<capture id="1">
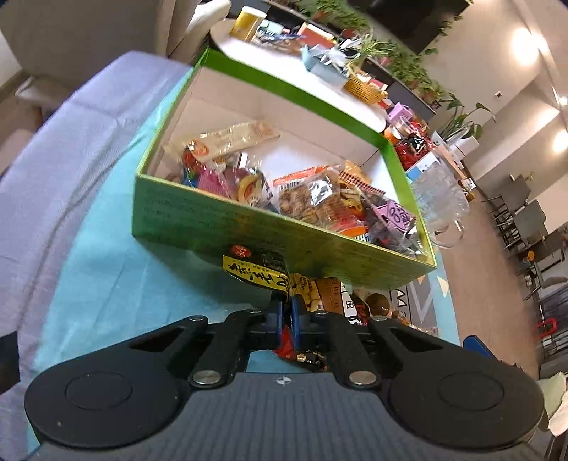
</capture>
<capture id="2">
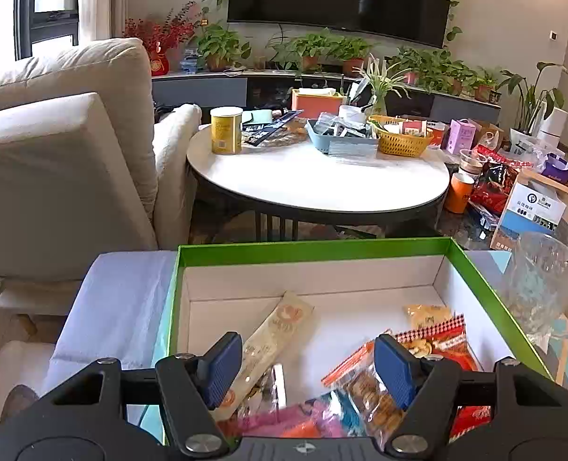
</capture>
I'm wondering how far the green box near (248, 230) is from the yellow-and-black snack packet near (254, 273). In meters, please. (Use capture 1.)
0.031 metres
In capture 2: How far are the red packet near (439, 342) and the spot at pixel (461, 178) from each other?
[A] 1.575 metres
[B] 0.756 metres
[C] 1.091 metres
[B] 0.756 metres
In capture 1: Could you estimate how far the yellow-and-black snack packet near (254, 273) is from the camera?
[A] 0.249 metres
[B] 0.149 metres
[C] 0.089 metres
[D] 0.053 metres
[B] 0.149 metres
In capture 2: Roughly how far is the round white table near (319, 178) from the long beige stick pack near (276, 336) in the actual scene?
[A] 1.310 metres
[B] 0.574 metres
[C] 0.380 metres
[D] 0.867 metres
[B] 0.574 metres
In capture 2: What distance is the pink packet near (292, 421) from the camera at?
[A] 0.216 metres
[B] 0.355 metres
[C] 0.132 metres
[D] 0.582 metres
[A] 0.216 metres
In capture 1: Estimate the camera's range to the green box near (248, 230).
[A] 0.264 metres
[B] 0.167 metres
[B] 0.167 metres
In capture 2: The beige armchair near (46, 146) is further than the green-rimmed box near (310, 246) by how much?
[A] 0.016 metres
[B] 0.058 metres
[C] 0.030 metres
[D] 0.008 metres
[B] 0.058 metres
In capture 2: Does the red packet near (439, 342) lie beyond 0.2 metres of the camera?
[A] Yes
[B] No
[A] Yes
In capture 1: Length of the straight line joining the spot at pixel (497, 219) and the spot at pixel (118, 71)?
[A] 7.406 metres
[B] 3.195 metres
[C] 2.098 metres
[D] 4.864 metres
[D] 4.864 metres
